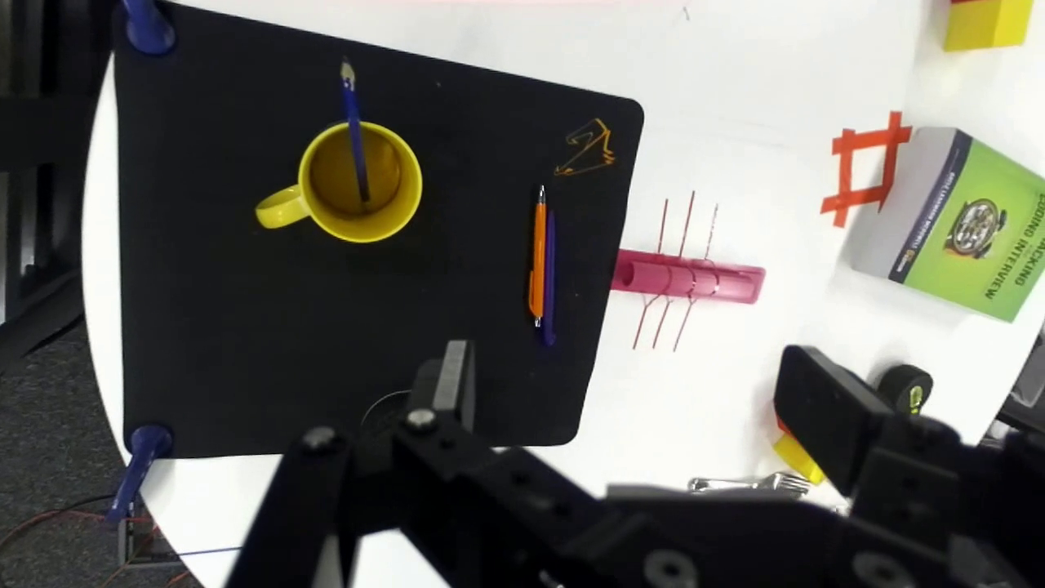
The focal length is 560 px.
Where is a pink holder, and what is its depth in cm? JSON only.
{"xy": [695, 278], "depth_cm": 58.1}
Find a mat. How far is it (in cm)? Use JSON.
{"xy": [286, 327], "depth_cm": 49.2}
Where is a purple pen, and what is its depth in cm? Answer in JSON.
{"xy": [550, 286], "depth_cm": 54.8}
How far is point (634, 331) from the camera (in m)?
0.61
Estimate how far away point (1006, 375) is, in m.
0.83
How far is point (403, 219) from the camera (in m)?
0.40
